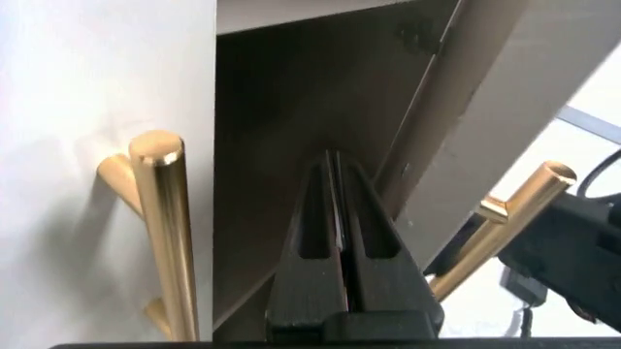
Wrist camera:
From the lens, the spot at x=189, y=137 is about 115 mm away.
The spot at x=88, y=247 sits 106 mm from the camera.
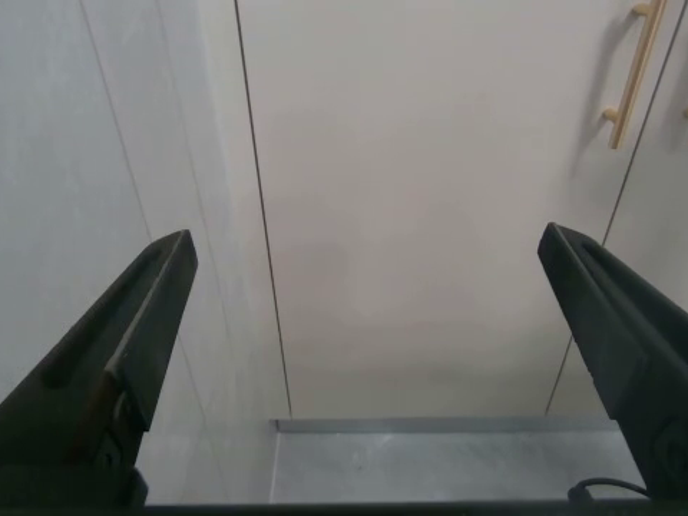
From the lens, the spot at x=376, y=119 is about 470 mm away.
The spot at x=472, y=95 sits 461 mm from the camera.
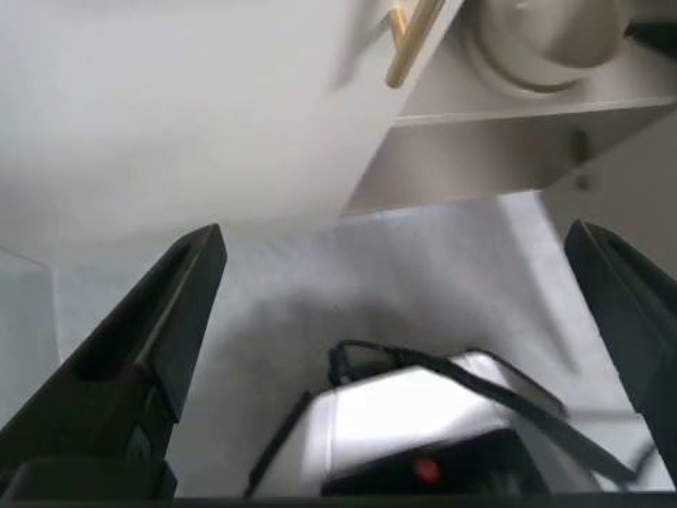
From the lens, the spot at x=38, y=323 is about 650 mm away.
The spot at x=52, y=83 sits 266 mm from the camera.
